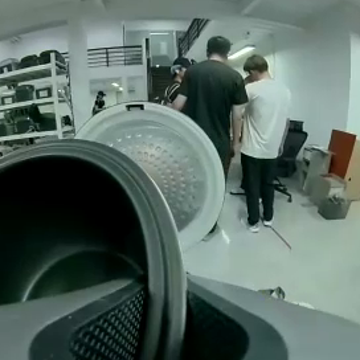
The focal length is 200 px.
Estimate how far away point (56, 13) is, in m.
2.187
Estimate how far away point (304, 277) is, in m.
1.315
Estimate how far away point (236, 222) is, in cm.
212.2
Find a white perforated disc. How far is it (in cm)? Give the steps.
Pixel: (174, 159)
Endpoints: (112, 106), (218, 216)
Span in the image = √((218 - 112)² + (216 - 106)²) = 153 px
Physical span ≈ 23.4 cm
Depth = focal length × physical span / span in the image = 200 × 23.4 / 153 = 30.6 cm
